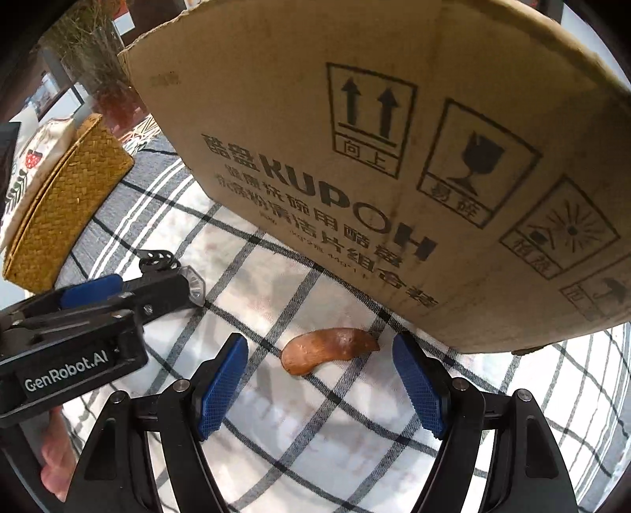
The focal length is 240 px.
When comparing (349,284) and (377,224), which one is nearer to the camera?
(377,224)

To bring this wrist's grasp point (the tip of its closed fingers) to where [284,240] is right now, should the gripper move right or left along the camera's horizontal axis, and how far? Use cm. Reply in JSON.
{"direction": "left", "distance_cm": 2.3}

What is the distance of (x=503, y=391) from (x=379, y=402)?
0.301 feet

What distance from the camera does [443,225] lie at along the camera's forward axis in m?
0.051

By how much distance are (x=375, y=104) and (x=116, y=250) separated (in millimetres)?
264

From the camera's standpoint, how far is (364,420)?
0.122m

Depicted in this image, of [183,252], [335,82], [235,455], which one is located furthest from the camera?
[183,252]

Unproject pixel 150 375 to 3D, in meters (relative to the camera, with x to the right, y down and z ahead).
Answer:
(-0.127, 0.078, 0.139)

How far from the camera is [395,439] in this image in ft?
0.378

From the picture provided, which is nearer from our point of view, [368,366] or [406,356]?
[406,356]

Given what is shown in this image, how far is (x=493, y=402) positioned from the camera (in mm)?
63

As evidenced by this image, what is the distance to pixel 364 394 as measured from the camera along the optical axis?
0.420 ft

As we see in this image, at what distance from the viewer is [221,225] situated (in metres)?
0.180

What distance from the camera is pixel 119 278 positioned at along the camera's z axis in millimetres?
140

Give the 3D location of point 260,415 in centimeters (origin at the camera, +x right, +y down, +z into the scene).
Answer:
(-3.6, 8.8, 12.7)

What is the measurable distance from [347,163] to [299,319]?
11.1cm

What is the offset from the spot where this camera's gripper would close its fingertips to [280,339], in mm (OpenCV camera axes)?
(-25, 5, 15)

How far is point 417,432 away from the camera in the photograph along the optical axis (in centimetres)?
11.5

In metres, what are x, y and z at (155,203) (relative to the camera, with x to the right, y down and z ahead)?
(-0.166, -0.070, 0.200)

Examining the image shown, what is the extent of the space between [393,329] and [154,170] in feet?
0.983

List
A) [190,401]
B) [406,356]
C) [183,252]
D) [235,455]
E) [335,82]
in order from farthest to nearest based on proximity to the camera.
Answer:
[183,252]
[235,455]
[406,356]
[190,401]
[335,82]

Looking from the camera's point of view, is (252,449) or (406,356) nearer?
(406,356)

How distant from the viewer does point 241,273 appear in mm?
163

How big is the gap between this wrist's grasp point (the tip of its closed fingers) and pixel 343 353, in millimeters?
15

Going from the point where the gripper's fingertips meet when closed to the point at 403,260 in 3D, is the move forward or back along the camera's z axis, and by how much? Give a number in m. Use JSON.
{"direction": "back", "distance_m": 0.051}

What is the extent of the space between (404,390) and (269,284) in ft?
0.357

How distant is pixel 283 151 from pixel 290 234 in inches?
2.91
